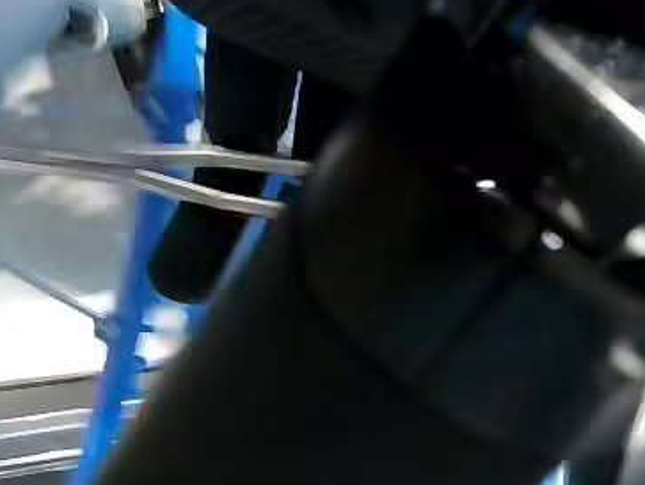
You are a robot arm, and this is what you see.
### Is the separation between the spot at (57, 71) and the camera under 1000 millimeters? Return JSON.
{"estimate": true}

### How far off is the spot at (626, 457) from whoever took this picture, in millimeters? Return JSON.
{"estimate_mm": 697}

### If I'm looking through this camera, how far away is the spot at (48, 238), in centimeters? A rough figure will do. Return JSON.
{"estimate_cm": 58}

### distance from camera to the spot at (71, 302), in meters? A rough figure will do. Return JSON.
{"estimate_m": 0.61}

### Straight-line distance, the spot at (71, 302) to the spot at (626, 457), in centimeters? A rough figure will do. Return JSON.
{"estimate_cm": 74}

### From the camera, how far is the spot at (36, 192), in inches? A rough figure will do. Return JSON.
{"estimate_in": 22}

